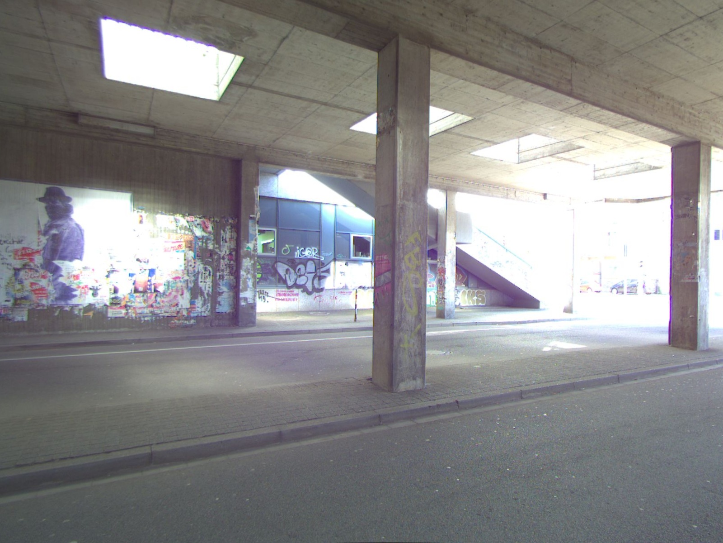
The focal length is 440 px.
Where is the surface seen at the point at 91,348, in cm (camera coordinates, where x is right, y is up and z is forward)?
(-520, -142, 902)

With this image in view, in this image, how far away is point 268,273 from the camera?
54.5 feet

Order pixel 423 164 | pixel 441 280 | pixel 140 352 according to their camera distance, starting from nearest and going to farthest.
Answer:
pixel 423 164, pixel 140 352, pixel 441 280

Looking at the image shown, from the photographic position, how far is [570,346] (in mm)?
8991

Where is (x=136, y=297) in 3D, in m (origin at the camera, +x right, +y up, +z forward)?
(-5.60, -0.61, 11.57)

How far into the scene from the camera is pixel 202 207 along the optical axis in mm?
12205

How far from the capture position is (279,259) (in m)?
16.9

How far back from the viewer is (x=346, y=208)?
1798cm

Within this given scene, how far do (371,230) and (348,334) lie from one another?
6021 millimetres

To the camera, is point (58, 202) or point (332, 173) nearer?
point (58, 202)

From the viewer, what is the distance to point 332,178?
1517 centimetres

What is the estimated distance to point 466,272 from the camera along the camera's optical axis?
21.0 m

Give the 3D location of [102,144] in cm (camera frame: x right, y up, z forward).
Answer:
(-621, 294, 1122)

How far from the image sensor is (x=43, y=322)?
10708 mm

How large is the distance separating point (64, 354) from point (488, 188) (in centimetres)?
1389

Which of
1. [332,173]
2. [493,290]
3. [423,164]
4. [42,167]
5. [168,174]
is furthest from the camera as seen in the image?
[493,290]

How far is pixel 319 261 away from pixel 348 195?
2968 mm

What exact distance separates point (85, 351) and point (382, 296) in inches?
250

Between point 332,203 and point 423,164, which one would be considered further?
point 332,203

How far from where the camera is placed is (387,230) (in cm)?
528

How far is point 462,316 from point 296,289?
6308 millimetres

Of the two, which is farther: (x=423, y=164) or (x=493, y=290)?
(x=493, y=290)

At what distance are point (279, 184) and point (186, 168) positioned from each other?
496cm
